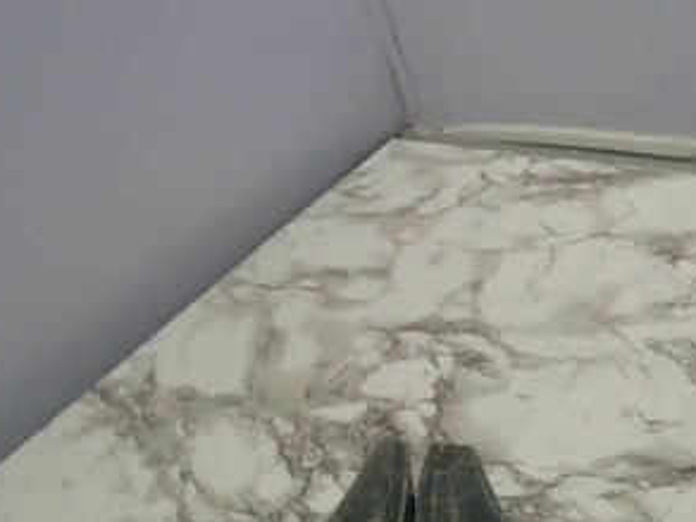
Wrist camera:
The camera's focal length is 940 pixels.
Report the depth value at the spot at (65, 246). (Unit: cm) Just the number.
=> 76.0
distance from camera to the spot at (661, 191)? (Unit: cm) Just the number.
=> 65.1
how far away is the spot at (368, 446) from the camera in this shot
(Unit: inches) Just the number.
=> 22.0
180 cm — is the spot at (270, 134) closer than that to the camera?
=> yes
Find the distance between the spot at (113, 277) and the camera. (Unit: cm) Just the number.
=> 78.8
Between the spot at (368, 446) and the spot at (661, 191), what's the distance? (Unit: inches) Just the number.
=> 11.0
